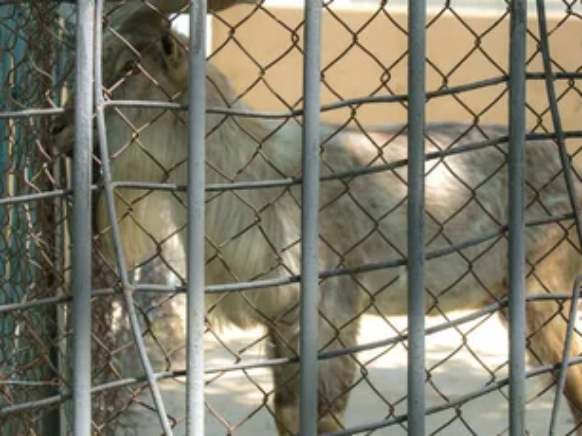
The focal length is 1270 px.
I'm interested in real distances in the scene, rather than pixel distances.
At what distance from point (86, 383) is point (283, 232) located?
2.28m

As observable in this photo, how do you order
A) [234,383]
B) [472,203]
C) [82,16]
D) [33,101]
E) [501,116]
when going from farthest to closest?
1. [501,116]
2. [234,383]
3. [472,203]
4. [33,101]
5. [82,16]

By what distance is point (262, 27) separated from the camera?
31.3 ft

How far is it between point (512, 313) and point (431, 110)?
7.06 meters

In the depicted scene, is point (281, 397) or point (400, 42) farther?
point (400, 42)

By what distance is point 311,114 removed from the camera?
252 centimetres

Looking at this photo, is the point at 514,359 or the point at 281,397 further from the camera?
the point at 281,397

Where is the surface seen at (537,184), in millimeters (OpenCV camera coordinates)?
(1086, -147, 5631)

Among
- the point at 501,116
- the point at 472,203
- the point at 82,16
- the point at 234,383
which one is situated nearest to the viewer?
the point at 82,16

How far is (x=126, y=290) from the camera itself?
2470mm

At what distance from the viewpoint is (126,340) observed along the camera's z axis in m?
6.28

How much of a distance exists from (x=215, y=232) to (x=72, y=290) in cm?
238

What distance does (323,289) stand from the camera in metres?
4.78

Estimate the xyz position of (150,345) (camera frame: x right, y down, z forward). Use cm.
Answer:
(-82, 74, 739)

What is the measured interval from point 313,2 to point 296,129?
264 centimetres

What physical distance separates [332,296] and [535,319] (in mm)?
1238

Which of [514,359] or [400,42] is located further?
[400,42]

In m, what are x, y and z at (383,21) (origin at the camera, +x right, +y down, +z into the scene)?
(0.70, -1.47, 9.50)

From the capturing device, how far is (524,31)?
103 inches

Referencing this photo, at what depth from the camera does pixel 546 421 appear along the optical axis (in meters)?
6.31

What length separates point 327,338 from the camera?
4815 millimetres

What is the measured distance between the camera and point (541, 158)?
5.78 metres

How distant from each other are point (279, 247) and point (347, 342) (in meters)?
0.50
